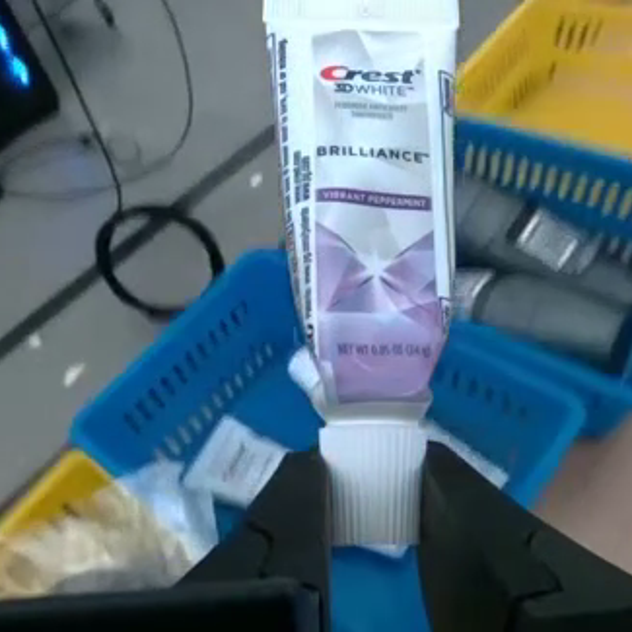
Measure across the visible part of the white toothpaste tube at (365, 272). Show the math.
Real span ≈ 2.5 cm
Endpoints: (292, 272), (452, 272)
Span in pixels = 452 - 292 = 160 px
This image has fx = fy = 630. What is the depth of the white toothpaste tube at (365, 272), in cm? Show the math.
Distance = focal length · real span / span in pixels = 630 · 2.5 / 160 = 9.8 cm
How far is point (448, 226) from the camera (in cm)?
9.7
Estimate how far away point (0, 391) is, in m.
1.457
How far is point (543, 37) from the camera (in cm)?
35.2
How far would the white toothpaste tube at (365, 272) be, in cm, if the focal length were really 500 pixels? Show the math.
Distance = focal length · real span / span in pixels = 500 · 2.5 / 160 = 7.8 cm
